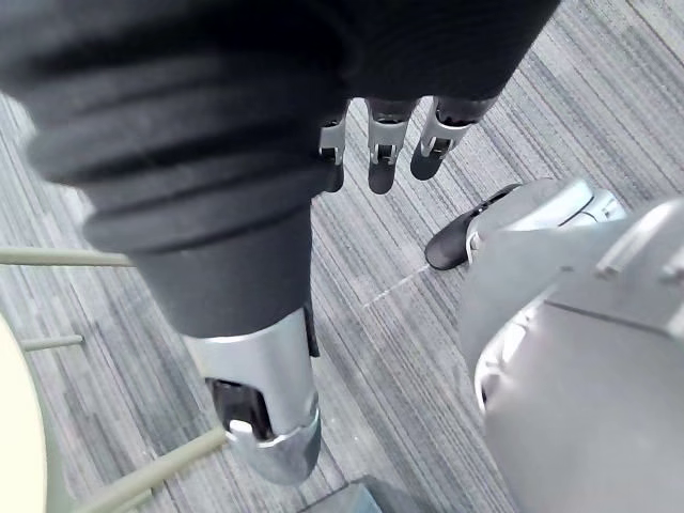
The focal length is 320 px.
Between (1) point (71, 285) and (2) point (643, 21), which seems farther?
(1) point (71, 285)

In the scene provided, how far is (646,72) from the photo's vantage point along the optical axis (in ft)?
1.697

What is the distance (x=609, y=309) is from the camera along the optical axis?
0.383 feet

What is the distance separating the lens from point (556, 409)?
0.115 meters

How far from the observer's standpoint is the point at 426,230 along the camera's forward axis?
1.955 feet

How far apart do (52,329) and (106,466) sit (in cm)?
36.8

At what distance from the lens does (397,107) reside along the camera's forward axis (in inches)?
4.73

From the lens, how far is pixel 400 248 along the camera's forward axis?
1.989 feet

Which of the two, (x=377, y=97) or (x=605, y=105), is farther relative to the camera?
(x=605, y=105)

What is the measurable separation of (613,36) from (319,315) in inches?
27.63

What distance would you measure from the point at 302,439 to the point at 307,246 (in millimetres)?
45

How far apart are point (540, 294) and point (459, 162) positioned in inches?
19.57

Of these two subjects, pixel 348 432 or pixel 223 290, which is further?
pixel 348 432

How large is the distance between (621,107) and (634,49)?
100mm

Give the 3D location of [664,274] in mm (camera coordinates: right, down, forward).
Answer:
(114, 3, 109)

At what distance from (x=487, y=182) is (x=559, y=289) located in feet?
1.620

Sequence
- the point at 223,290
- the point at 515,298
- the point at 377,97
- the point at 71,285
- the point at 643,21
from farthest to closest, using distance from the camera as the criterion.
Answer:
1. the point at 71,285
2. the point at 643,21
3. the point at 515,298
4. the point at 377,97
5. the point at 223,290

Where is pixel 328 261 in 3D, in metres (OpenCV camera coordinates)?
(-0.008, -0.010, 0.642)

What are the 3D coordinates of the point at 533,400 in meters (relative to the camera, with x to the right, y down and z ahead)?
(0.078, 0.052, 0.125)

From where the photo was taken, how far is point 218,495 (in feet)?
2.218

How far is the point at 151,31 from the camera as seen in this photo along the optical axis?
0.038m

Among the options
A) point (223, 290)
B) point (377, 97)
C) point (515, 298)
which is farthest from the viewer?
point (515, 298)

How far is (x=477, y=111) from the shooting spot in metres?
0.115
